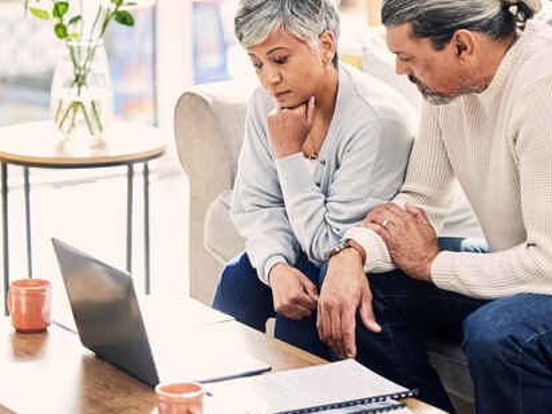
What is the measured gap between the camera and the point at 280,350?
207 centimetres

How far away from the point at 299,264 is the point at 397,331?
0.92 ft

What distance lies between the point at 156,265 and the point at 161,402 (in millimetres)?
2281

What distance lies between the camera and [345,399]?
1776mm

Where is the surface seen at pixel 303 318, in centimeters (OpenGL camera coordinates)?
(5, -20, -234)

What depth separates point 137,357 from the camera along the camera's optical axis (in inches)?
75.9

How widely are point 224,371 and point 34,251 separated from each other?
2278mm

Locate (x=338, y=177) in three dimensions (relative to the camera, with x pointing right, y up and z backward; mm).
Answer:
(114, 54, -2413)

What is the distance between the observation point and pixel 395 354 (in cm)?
226

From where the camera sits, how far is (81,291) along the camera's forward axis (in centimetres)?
206

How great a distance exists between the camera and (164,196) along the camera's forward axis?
4.74 m

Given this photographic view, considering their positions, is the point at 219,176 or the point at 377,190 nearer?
the point at 377,190

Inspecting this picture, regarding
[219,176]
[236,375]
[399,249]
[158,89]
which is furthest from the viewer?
[158,89]

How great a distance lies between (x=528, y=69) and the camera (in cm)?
213

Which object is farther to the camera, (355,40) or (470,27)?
(355,40)

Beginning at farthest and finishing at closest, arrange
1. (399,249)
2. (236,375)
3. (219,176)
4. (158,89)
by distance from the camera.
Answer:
(158,89) → (219,176) → (399,249) → (236,375)

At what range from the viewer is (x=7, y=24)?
4.88m

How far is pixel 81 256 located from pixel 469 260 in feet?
2.12

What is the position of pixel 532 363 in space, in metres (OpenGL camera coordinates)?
(0.39, -0.24, -2.02)

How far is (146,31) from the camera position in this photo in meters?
5.12

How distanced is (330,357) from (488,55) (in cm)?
61

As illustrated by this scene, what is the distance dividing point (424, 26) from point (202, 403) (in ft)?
2.59

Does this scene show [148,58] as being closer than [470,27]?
No
